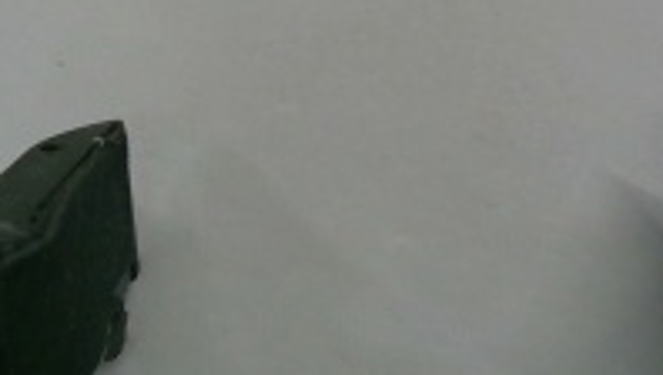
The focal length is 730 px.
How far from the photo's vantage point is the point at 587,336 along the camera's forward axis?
10.7 centimetres

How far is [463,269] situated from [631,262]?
0.026 meters

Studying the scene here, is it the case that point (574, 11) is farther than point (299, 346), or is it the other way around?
point (574, 11)

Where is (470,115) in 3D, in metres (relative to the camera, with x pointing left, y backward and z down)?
(-0.023, -0.120, -0.012)

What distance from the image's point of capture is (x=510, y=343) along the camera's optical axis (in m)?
0.107

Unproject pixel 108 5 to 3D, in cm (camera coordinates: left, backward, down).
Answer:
(4.0, -12.9, -3.3)

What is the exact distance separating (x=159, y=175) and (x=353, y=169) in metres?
0.031

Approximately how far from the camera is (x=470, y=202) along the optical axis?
0.377 ft

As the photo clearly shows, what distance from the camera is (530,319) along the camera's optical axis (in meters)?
0.108

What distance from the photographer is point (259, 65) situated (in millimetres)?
124

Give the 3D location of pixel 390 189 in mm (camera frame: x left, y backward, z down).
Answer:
(-9, -116, 0)

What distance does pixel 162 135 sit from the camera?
0.120 m

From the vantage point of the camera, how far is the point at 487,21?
0.127 meters

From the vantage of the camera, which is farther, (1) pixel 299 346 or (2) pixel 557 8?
(2) pixel 557 8

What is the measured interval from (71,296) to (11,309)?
0.011 metres

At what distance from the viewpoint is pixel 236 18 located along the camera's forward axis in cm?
12.8

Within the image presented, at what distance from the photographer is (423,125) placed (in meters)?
0.120

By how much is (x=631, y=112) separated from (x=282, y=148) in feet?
0.192

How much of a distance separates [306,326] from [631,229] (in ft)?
0.172
